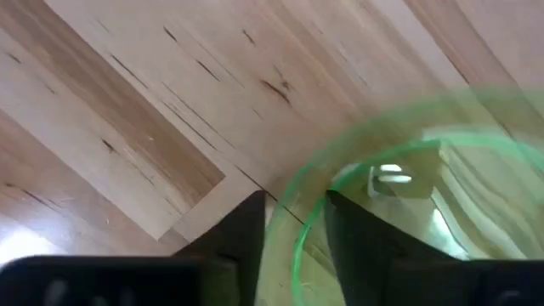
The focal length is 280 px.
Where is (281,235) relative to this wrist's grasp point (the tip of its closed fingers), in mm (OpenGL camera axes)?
(-7, -14, -5)

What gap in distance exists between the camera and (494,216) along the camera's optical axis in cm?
10.8

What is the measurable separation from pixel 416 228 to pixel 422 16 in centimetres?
7.9

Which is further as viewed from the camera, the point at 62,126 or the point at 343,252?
the point at 62,126

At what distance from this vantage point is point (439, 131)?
0.332 ft

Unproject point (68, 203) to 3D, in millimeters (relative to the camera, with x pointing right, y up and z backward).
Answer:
(-88, -21, -116)

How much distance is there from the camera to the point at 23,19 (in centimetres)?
9.9

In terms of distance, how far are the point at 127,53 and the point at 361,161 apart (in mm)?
96

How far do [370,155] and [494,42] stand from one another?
0.056m

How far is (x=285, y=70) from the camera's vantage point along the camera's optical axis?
99 millimetres

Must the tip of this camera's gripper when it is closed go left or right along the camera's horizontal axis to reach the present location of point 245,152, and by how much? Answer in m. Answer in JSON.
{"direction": "left", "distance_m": 0.021}

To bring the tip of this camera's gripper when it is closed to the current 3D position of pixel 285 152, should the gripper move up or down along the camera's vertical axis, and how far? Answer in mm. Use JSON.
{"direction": "up", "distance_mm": 20}

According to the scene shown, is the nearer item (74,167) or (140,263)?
(140,263)

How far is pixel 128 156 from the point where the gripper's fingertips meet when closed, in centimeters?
7.1

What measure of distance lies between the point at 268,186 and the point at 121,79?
69 mm

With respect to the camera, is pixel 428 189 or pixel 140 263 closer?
pixel 140 263

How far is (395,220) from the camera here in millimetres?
111

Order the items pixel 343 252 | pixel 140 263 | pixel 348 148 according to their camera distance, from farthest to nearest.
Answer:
1. pixel 348 148
2. pixel 343 252
3. pixel 140 263

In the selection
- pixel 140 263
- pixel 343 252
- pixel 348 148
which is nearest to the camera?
pixel 140 263

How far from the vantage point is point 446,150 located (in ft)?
0.337

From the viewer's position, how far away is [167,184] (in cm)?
11.2

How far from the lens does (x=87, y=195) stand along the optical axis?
4.53 inches

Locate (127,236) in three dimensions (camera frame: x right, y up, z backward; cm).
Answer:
(-6.4, -3.6, -11.9)

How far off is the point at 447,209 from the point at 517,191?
1.04 inches

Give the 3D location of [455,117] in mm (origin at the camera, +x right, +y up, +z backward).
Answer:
(66, 14, -100)

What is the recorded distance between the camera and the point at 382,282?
6.2 centimetres

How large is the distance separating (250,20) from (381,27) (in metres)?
0.045
